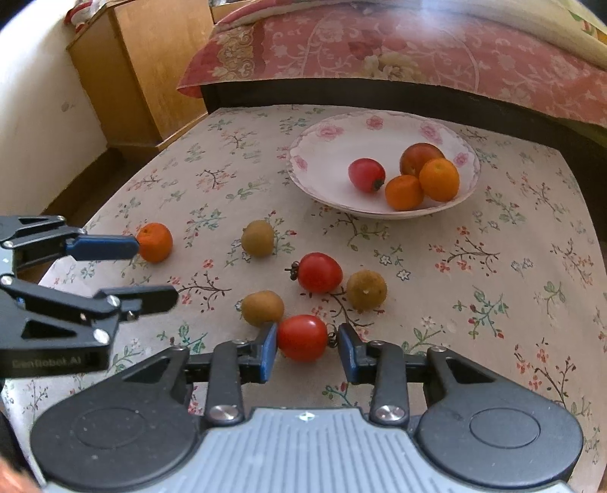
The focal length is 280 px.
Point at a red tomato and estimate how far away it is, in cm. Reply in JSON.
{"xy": [302, 338], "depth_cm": 13.4}
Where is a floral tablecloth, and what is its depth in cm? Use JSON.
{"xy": [493, 266], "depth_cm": 18.4}
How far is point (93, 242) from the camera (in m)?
0.150
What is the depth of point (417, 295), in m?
0.183
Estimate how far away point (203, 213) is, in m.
0.270
